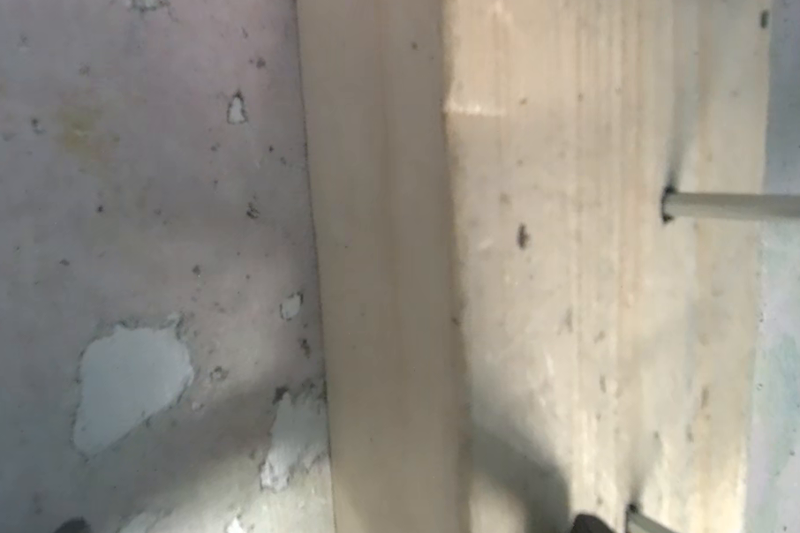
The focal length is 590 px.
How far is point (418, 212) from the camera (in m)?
0.085
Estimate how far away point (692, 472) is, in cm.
11.3
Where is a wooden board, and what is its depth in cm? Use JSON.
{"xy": [536, 12], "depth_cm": 8.2}
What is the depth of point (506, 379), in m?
0.085
